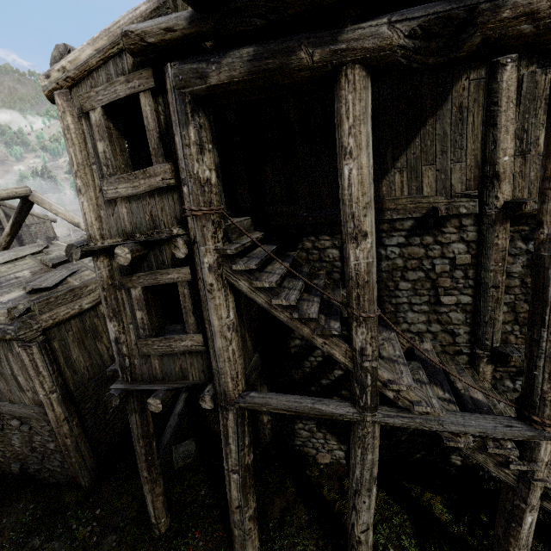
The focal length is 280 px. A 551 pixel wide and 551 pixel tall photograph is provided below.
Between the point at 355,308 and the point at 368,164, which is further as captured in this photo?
the point at 355,308

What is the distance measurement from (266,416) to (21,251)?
9069mm

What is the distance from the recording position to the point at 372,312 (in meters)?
3.88

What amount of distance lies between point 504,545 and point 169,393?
6.10 metres

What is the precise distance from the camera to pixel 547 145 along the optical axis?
3.07m

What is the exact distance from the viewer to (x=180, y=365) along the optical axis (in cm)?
521

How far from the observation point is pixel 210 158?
3971 mm

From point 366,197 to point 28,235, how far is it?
36.9 metres

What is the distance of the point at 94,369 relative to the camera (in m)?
8.76

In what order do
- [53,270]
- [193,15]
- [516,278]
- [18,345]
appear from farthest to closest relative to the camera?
[53,270] → [18,345] → [516,278] → [193,15]

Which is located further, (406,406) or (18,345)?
(18,345)

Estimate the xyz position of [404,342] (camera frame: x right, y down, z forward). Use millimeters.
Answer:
(2772, 1437, 5934)

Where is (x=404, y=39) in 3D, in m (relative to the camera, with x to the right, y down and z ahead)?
(1.36, -2.50, 2.91)

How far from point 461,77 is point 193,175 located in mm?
4756

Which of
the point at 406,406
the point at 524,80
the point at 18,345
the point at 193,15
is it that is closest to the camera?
the point at 193,15

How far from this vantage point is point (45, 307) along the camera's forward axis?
24.8 feet

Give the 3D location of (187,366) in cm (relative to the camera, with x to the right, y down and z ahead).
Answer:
(-166, 171, 519)

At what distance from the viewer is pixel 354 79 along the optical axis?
315 centimetres

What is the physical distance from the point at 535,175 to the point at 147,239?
6.74 metres

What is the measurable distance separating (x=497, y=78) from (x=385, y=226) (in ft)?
9.31

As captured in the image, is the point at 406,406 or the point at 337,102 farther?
the point at 406,406

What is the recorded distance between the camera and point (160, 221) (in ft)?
14.9

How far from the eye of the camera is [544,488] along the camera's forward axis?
4023 millimetres
